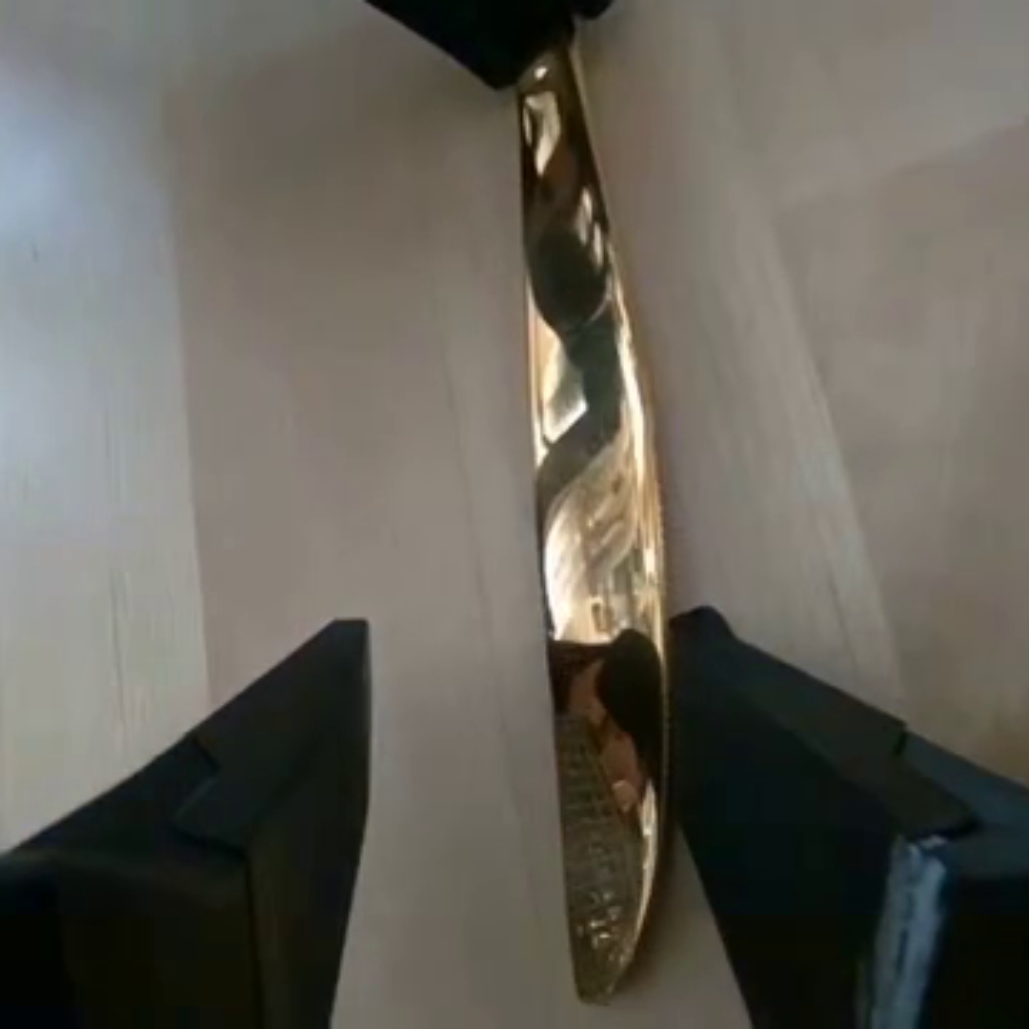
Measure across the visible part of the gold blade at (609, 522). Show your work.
Physical size ≈ 1.4 cm
Opposite edges: (537, 527), (660, 519)
Size in the image = √((660 − 537)² + (527 − 519)²) = 123 px
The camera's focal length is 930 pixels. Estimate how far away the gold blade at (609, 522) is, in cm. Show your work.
Depth = focal length × physical size ÷ size in the image = 930 × 1.4 ÷ 123 = 10.6 cm
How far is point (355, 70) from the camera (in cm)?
14.6
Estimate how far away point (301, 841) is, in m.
0.073
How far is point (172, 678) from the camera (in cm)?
13.9
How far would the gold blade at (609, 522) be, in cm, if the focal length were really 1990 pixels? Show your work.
Depth = focal length × physical size ÷ size in the image = 1990 × 1.4 ÷ 123 = 22.7 cm
